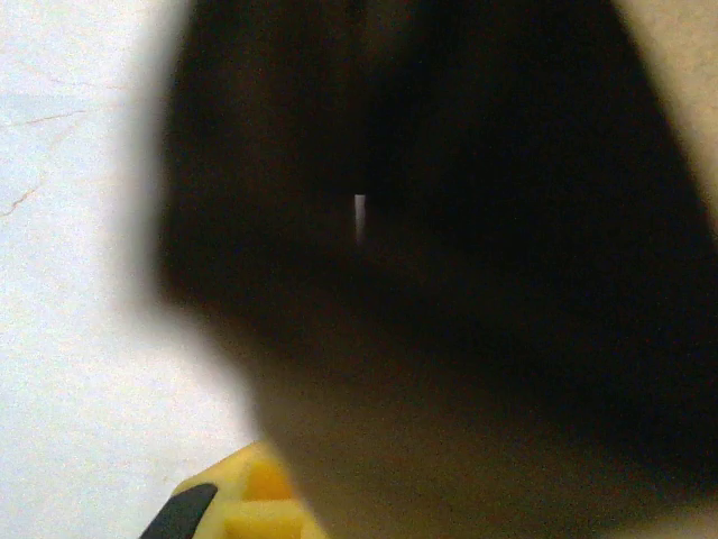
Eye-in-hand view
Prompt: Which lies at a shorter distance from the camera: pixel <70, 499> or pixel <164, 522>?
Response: pixel <164, 522>

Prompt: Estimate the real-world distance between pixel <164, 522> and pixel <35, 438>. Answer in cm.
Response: about 15.1 cm

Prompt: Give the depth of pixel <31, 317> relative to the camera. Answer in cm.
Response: about 19.4 cm

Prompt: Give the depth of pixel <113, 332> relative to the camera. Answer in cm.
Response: about 18.9 cm

